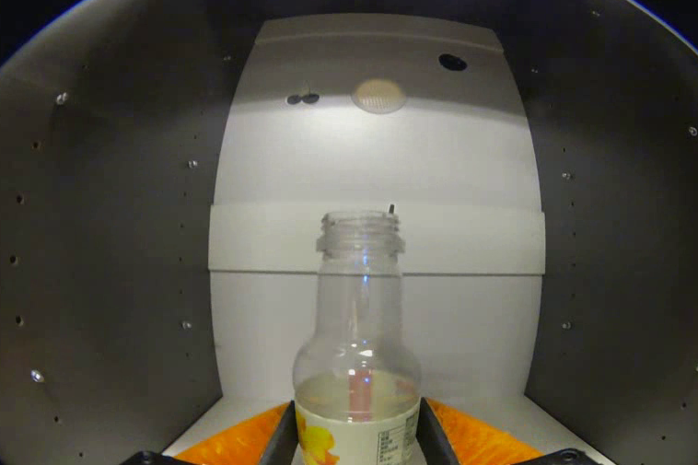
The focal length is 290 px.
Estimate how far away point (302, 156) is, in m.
0.249
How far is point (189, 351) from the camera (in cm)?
21.0
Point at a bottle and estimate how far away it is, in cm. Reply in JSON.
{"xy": [356, 401], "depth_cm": 10.1}
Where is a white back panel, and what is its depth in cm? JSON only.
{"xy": [378, 161], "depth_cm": 25.0}
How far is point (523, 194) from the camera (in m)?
0.250
